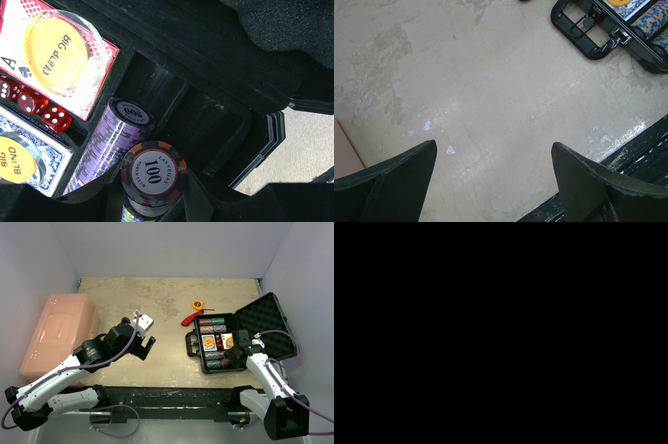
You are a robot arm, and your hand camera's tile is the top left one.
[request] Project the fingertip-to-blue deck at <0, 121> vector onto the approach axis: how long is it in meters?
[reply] 0.047
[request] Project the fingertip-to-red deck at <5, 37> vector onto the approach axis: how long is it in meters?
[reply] 0.067
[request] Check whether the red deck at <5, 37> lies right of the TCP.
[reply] no
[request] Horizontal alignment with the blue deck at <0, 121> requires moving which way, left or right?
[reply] left
